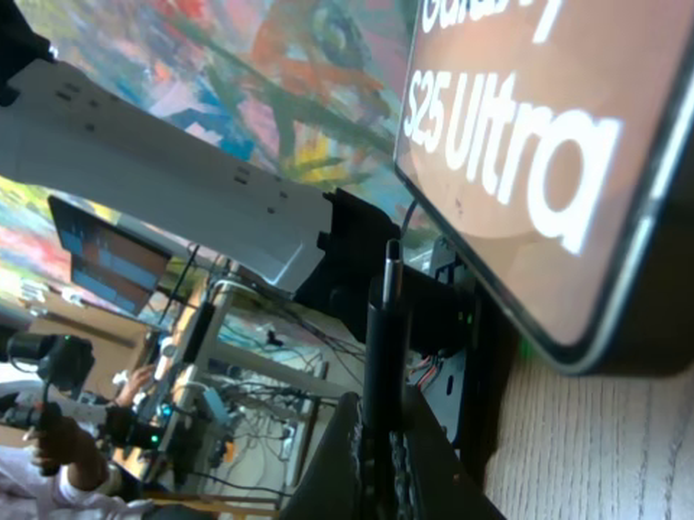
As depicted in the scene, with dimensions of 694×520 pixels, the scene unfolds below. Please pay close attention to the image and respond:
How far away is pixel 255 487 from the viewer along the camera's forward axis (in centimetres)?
272.2

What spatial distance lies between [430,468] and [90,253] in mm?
2085

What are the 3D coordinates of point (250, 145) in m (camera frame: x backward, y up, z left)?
(-1.270, 0.309, 0.257)

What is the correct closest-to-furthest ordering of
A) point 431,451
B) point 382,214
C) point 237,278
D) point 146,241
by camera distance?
point 431,451, point 382,214, point 237,278, point 146,241

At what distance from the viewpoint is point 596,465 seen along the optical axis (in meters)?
0.266

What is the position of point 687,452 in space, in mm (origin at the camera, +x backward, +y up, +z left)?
(-228, -98, -172)

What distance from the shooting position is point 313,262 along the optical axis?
305mm

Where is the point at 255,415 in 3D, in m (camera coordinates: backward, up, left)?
(-3.215, -1.055, 0.620)

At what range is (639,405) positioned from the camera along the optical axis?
0.847ft

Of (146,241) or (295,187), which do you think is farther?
(146,241)

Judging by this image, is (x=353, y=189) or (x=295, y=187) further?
(x=353, y=189)

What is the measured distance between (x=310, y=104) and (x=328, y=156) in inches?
6.87

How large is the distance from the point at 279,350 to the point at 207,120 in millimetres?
1780

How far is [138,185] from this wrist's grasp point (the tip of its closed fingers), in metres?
0.229

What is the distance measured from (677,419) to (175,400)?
1.341 m

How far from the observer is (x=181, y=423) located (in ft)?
4.359

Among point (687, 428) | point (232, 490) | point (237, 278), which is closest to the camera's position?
point (687, 428)

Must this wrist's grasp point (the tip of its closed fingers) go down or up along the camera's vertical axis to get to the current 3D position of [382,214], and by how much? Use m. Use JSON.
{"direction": "up", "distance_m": 0.068}

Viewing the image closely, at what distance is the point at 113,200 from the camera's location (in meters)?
0.278

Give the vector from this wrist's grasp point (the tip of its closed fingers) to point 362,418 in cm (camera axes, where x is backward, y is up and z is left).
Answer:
(1.4, 0.7, 0.1)

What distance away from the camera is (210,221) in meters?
0.288

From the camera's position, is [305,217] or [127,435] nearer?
[305,217]

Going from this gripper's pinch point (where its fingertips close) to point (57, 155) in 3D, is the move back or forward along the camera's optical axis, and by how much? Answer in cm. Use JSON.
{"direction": "forward", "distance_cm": 16.1}

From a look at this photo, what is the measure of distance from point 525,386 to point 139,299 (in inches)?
85.10

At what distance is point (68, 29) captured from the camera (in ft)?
3.546

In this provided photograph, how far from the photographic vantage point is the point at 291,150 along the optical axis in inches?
49.01
